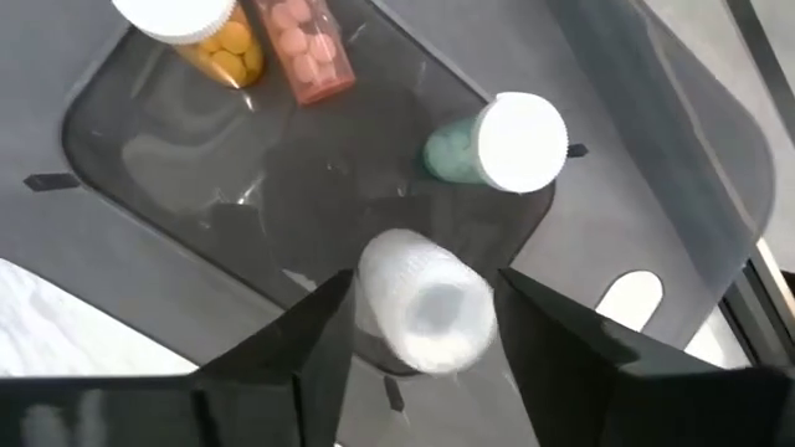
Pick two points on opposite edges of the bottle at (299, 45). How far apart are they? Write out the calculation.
Real size: about 2.4 cm
Edges: (278, 55), (337, 29)
Size in pixels = sqrt((337 - 278)^2 + (55 - 29)^2) = 64 px
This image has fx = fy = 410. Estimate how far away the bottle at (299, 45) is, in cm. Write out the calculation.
Distance = focal length * real size / size in pixels = 410 * 2.4 / 64 = 15.4 cm
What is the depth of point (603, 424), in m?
0.06
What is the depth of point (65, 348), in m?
0.15
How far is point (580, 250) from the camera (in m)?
0.18
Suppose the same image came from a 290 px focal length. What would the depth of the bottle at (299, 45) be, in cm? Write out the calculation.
Distance = focal length * real size / size in pixels = 290 * 2.4 / 64 = 10.9 cm
